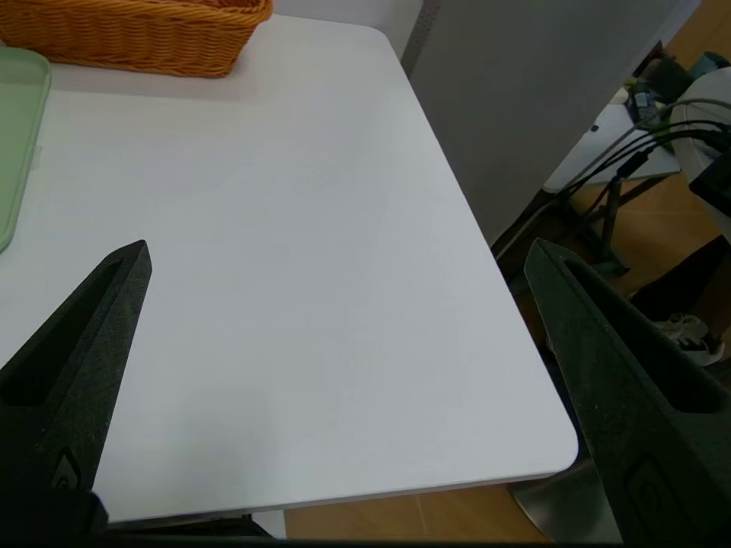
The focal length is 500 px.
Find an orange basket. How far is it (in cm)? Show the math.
Pixel: (122, 30)
Endpoints: (1, 39), (249, 39)
Span in the image = 249 - 1 = 248 px
True span ≈ 23.7 cm
Distance = focal length * true span / span in the image = 500 * 23.7 / 248 = 47.8 cm
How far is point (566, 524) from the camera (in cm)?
105.9
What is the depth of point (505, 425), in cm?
34.8
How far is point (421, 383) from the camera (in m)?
0.356
